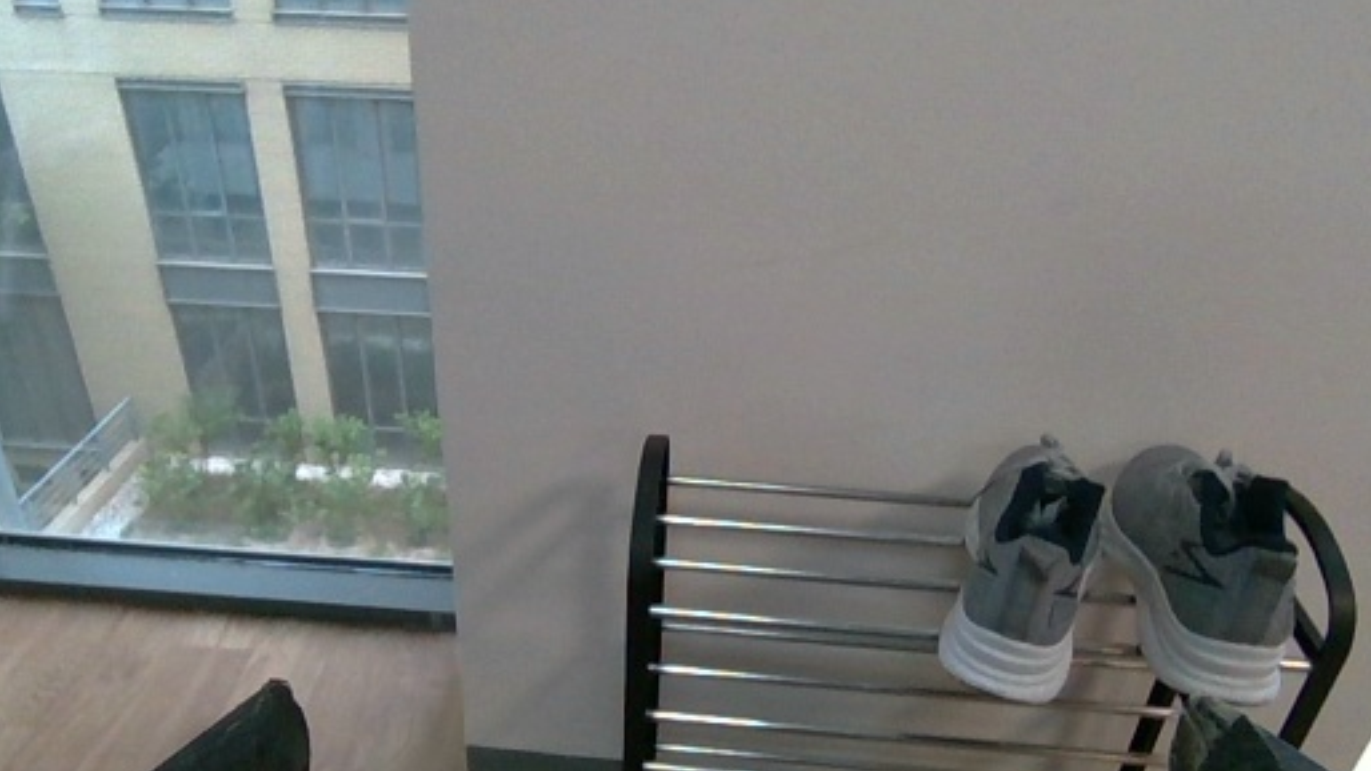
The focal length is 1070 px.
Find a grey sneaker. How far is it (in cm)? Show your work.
Location: (1004, 644)
Edges: (970, 554), (1084, 582)
Size in the image = sqrt((1084 - 970)^2 + (582 - 554)^2) = 117 px
Real size: about 7.3 cm
Distance = focal length * real size / size in the image = 1070 * 7.3 / 117 = 66.8 cm
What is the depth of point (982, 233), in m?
0.72
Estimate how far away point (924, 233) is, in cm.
72.3
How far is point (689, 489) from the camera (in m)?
0.86
